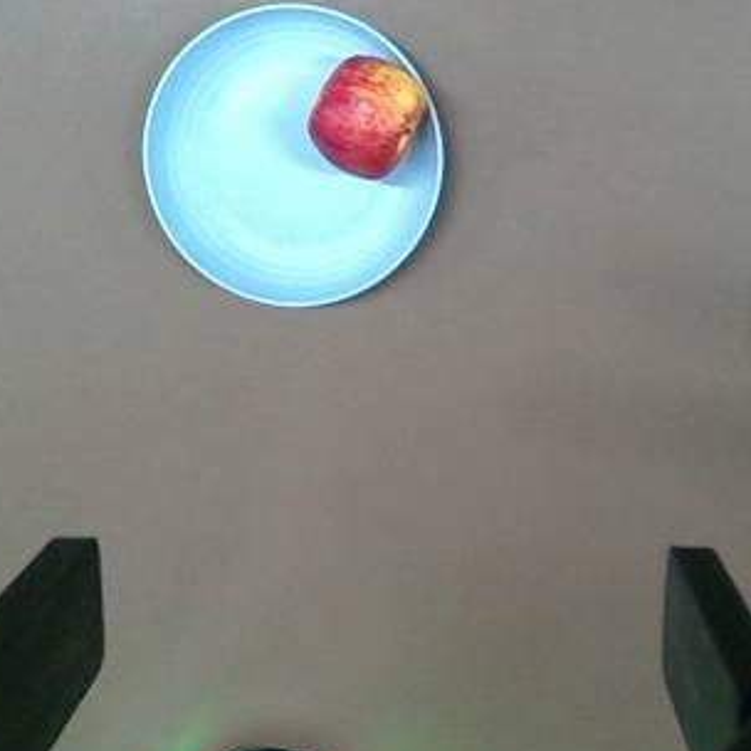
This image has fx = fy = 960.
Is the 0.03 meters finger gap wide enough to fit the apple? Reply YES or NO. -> NO.
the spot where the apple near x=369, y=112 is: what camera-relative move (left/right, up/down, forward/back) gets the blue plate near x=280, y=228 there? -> Right 0.067 meters; up 0.068 meters; back 0.084 meters.
